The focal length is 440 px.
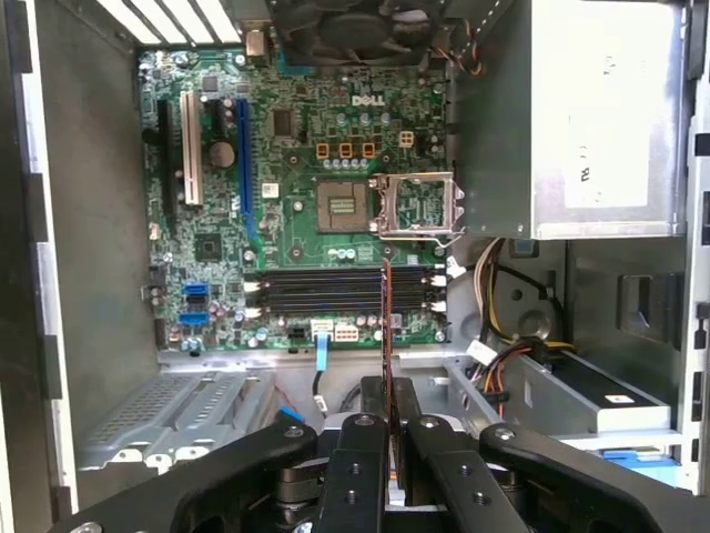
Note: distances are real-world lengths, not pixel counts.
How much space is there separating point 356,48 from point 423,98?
9.4 centimetres

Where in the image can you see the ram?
(387, 322)

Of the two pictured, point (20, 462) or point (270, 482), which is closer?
point (270, 482)

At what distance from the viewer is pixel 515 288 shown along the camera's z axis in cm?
38.1

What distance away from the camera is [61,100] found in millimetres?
253

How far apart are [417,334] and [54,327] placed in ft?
0.846

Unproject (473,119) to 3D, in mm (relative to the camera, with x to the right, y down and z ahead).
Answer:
(85, -110, 316)

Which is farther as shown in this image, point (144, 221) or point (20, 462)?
point (144, 221)

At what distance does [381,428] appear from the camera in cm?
11.5

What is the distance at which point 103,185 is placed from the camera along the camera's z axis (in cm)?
29.6

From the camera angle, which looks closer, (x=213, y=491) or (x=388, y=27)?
(x=213, y=491)

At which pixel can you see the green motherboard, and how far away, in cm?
(279, 167), 35.5 cm

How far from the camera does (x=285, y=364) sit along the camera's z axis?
1.264 feet

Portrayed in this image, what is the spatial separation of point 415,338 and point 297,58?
232mm

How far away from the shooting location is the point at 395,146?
355 millimetres

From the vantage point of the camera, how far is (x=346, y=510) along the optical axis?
7.5 cm

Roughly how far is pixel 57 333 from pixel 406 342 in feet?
0.822

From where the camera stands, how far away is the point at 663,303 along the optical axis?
230 millimetres

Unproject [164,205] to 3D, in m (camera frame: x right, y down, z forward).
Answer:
(-0.153, -0.053, 0.349)
